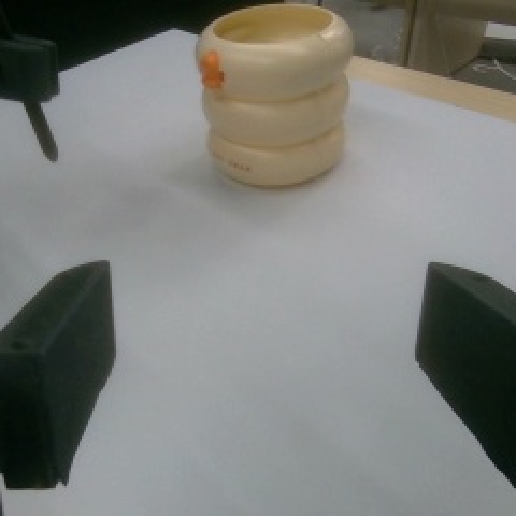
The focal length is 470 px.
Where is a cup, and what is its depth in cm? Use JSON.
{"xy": [276, 91], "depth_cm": 28.3}
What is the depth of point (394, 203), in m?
0.312
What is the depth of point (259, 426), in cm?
20.7
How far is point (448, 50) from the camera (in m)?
1.803
